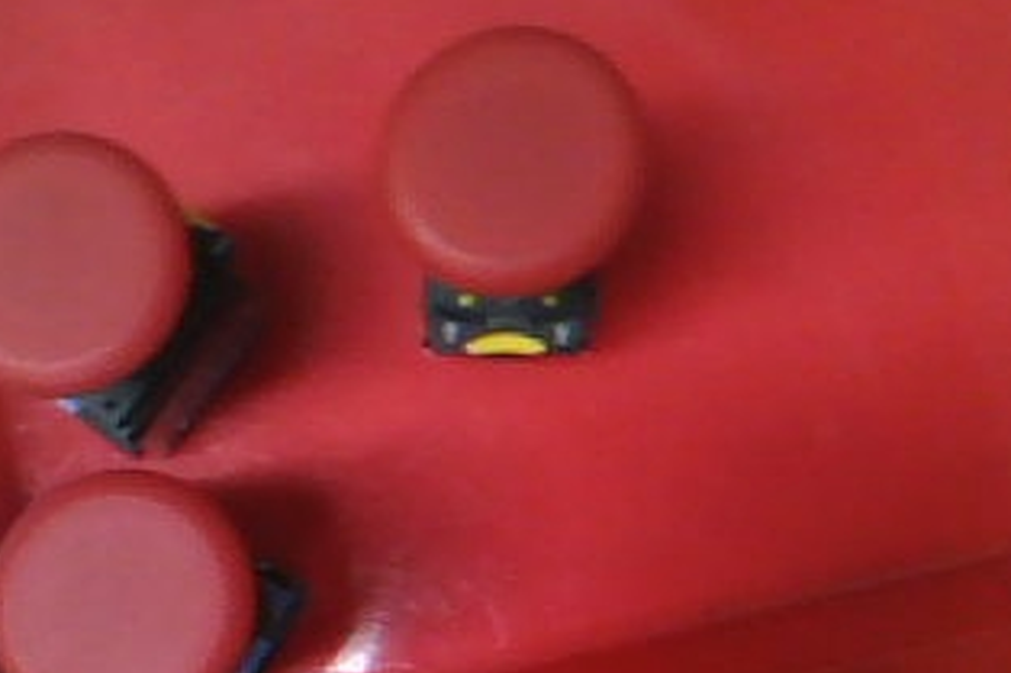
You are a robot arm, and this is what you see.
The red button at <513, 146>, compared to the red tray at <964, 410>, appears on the left side in the image.
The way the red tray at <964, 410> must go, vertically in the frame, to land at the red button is up.
